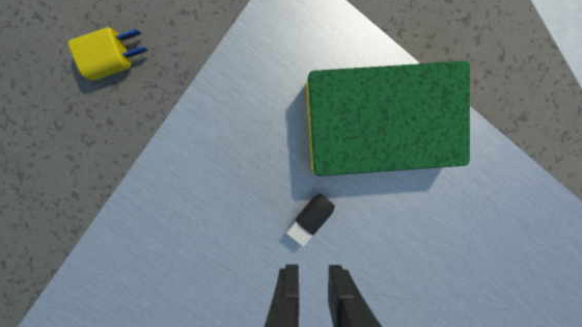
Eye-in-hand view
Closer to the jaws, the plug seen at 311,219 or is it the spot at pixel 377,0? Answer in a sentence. The answer is the plug seen at 311,219.
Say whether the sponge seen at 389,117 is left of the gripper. Nope.
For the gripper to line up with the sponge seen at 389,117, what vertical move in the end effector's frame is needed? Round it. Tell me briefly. Around 8 cm up, I think.
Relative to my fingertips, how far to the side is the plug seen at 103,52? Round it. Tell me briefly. Just about 15 cm to the left.
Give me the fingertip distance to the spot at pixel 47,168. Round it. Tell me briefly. Approximately 24 cm.
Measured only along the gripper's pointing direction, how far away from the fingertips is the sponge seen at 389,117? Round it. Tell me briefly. Around 9 cm to go.
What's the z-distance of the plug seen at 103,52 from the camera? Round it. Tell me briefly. Roughly 20 cm from the viewpoint.
